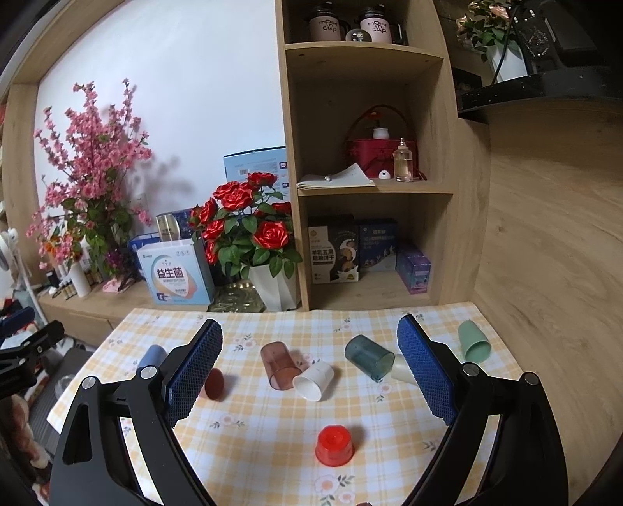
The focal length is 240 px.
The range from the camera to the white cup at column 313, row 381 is 0.398 m.
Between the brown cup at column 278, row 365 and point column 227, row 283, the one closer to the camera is the brown cup at column 278, row 365.
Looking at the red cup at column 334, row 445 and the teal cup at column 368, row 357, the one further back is the teal cup.
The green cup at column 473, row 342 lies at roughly 0.415 m from the camera.
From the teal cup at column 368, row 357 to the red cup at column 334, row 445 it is 0.209 m.
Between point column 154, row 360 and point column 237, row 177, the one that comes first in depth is point column 154, row 360.
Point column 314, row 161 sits 0.838 m from the camera.
